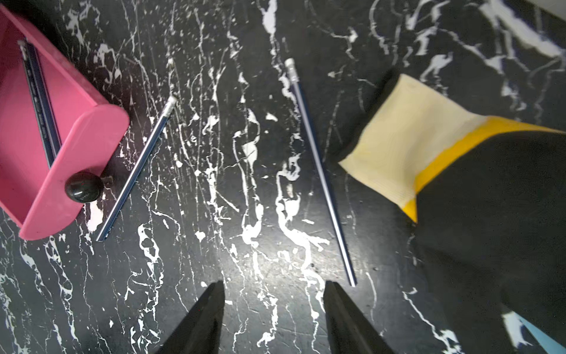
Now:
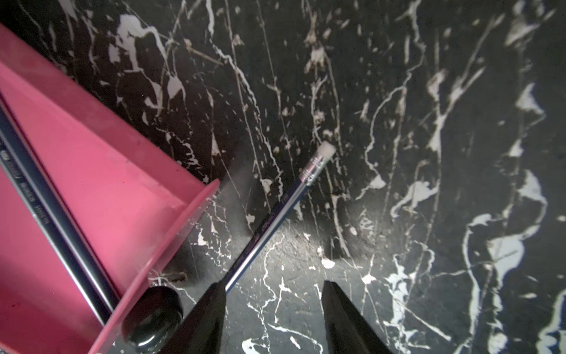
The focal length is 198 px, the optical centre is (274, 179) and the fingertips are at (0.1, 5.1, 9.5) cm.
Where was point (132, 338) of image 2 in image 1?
[70, 189]
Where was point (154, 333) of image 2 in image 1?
[82, 190]
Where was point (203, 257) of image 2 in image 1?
[121, 164]
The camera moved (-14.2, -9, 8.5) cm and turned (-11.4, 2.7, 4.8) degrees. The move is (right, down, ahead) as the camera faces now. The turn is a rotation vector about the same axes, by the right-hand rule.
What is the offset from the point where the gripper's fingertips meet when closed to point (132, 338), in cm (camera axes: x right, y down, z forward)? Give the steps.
Match in image 1: (70, 189)
Lens distortion: small
Corrected for the turn = (70, 189) rotated by (11.4, -2.7, -4.8) degrees = (50, 167)
Disparity in y = 167 - 338 = -171 px
Pixels from centre = 167 - 179 = -12 px
Depth = (focal length * move down - pixels from centre * move ahead) / disparity = (198 * (-9) - (-12) * 8.5) / (-171) = (-1782 - (-102)) / (-171) = -1680 / (-171) = 9.8 cm
Right of the camera ~ -7.1 cm
Down from the camera ~ 7.3 cm
Offset = (right, down, depth) - fingertips = (-7.1, 7.3, 9.8) - (0.1, 5.1, 9.5) = (-7.2, 2.2, 0.3) cm
Would closing now pinch that exact spot? no
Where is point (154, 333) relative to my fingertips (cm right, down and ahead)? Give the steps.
Match in image 1: (82, 190)
Lens distortion: small
Corrected for the turn = (82, 190) rotated by (11.4, -2.7, -4.8) degrees = (63, 167)
Disparity in y = 167 - 333 = -166 px
Pixels from centre = 167 - 179 = -12 px
Depth = (focal length * move down - pixels from centre * move ahead) / disparity = (198 * (-9) - (-12) * 8.5) / (-166) = (-1782 - (-102)) / (-166) = -1680 / (-166) = 10.1 cm
Right of the camera ~ -6.1 cm
Down from the camera ~ 7.3 cm
Offset = (right, down, depth) - fingertips = (-6.1, 7.3, 10.1) - (0.1, 5.1, 9.5) = (-6.2, 2.2, 0.6) cm
Would closing now pinch that exact spot? no
